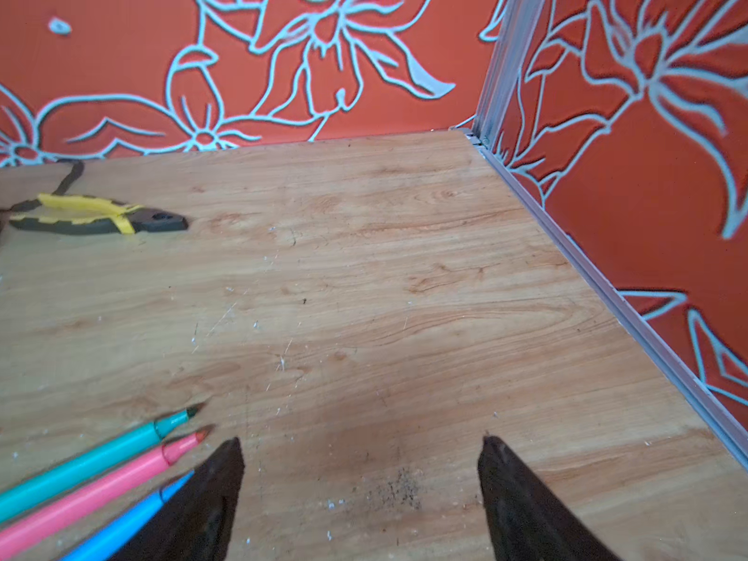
Question: The gripper should line up with the green pen at pixel (35, 491); which way should it move sideways?
Answer: Left

Question: So in this frame, is the blue pen at pixel (104, 546) off to the left or the right of the gripper?
Answer: Left

